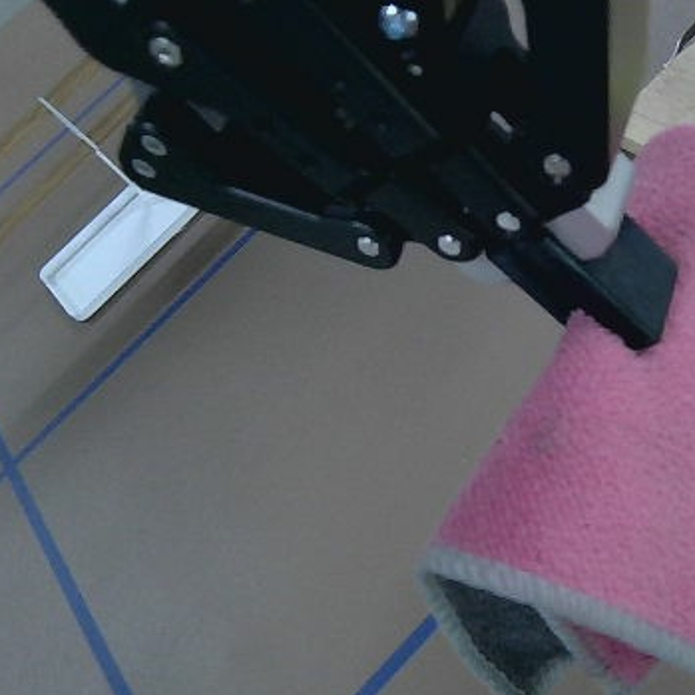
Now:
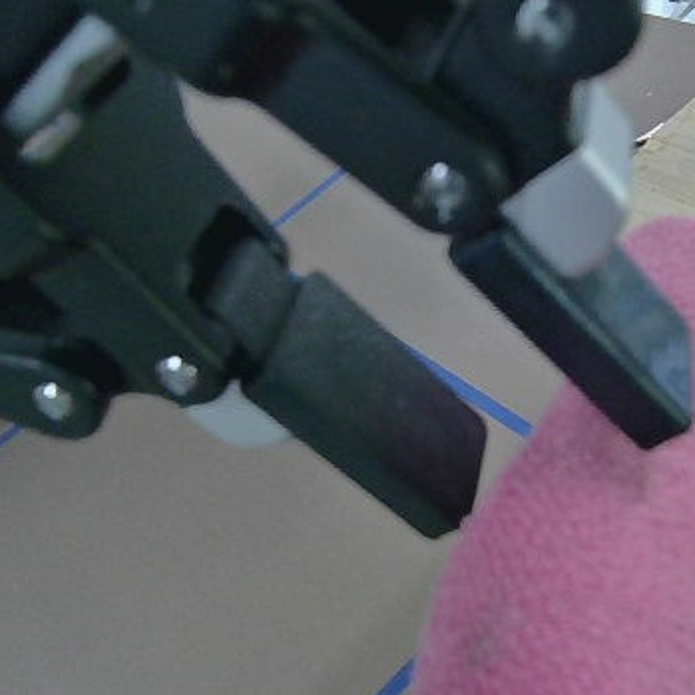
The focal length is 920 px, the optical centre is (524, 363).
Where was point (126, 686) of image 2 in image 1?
[284, 533]
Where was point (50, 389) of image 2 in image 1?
moved
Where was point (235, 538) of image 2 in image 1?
[368, 403]
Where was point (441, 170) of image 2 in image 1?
moved
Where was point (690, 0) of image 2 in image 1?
out of view
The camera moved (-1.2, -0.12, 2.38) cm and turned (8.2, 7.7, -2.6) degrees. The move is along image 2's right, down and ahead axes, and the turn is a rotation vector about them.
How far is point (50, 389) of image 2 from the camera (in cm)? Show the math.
Match in image 1: it moved, so can't triangulate
Depth by eye ≈ 12.3 cm
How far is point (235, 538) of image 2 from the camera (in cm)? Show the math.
Match in image 1: (368, 403)
Lens distortion: small
With the camera's turn undone = (368, 403) rotated by (-8.2, -7.7, 2.6) degrees = (228, 530)
Parallax in y = 530 − 538 = -8 px, too small to triangulate
Depth by eye ≈ 56.5 cm
